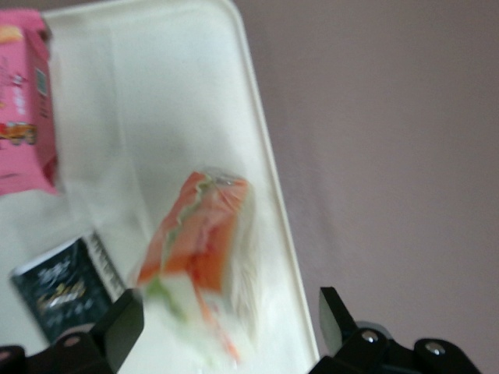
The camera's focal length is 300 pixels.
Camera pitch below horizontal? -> 85 deg
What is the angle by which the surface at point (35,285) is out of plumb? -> 83 deg
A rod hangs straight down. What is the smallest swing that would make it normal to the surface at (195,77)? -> 1 deg
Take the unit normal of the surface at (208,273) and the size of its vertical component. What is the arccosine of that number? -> 44 deg
